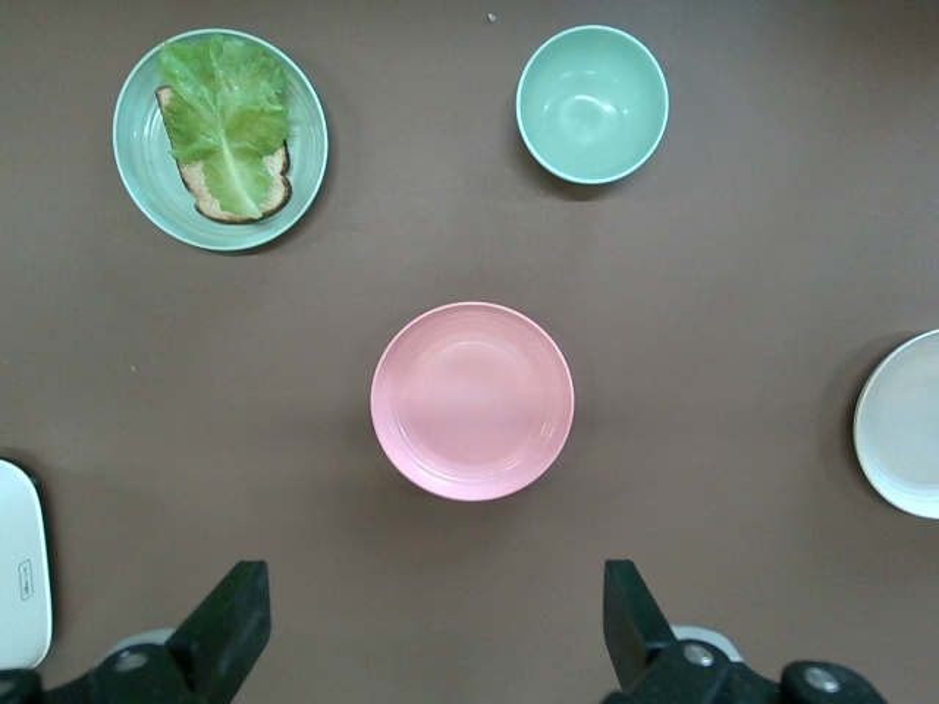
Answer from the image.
1. How much farther forward along the approach axis is the pink plate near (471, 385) than the fingertips in cm? A rough figure will do. Write numbers in words.
forty-one centimetres
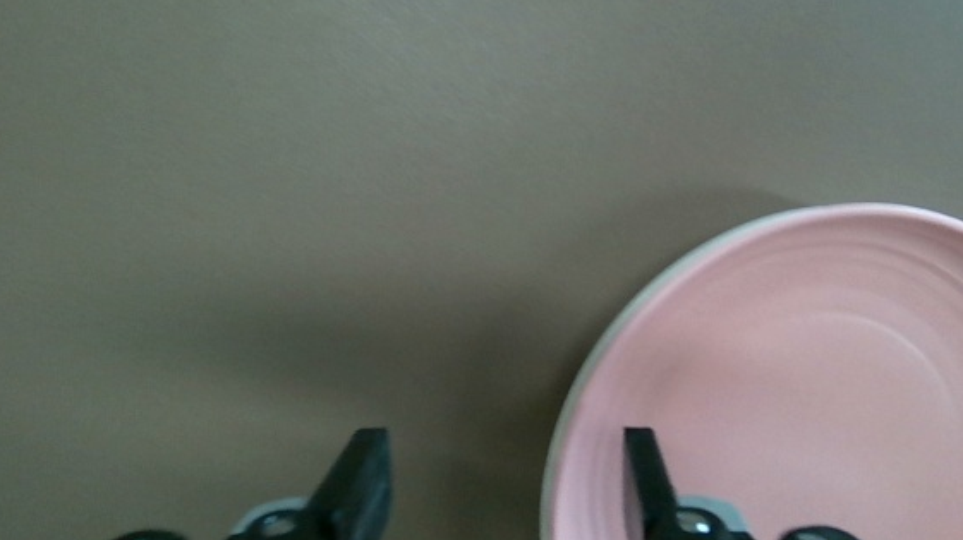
2. How much farther forward along the approach axis is the pink plate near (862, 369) than the fingertips in cm? A rough figure will do. Write numbers in words.
six centimetres
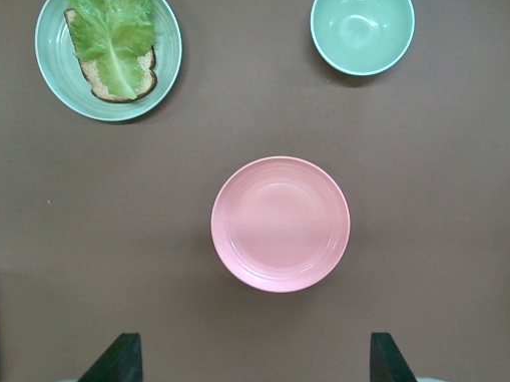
3. How much farther forward along the approach axis is the pink plate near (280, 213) than the fingertips in cm? A rough figure will do. Write numbers in words.
forty-one centimetres
